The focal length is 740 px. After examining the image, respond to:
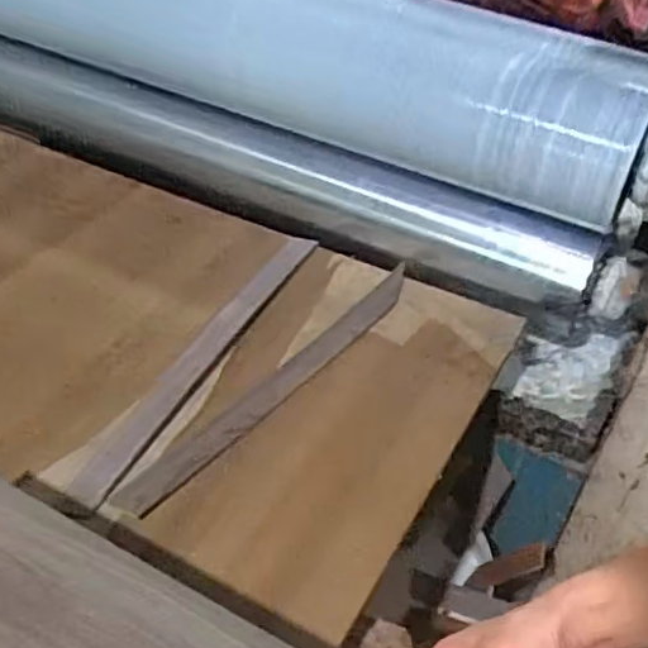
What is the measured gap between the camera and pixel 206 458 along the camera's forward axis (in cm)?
82.8

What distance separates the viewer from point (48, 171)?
1.303m

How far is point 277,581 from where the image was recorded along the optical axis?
717mm

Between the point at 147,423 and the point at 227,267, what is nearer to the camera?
the point at 147,423

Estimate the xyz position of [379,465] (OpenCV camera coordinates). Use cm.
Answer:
(6.6, 16.7, 84.7)

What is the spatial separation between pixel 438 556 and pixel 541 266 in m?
0.461

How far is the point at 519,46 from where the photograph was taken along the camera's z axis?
1.039 m

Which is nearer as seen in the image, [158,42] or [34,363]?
[34,363]

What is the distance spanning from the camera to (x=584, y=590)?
0.433 m

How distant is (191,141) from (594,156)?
659 millimetres

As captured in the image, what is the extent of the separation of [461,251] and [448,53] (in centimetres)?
25.7

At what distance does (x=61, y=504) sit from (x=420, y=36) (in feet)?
2.427

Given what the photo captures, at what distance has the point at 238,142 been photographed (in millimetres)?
1241

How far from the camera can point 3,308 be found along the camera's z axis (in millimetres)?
979

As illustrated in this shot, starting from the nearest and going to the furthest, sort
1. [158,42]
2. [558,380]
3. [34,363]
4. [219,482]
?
[219,482] < [34,363] < [558,380] < [158,42]

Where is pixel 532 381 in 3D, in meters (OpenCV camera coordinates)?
(0.318, 0.089, 1.093)

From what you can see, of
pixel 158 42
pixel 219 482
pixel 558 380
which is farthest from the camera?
pixel 158 42

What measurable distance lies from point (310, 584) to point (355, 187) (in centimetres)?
63.1

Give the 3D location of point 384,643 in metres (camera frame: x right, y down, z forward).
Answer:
(0.062, 0.333, 0.725)

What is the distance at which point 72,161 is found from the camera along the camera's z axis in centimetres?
133.5

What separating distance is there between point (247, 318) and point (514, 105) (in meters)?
0.436

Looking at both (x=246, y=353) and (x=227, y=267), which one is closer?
(x=246, y=353)

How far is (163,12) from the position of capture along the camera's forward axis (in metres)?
1.229
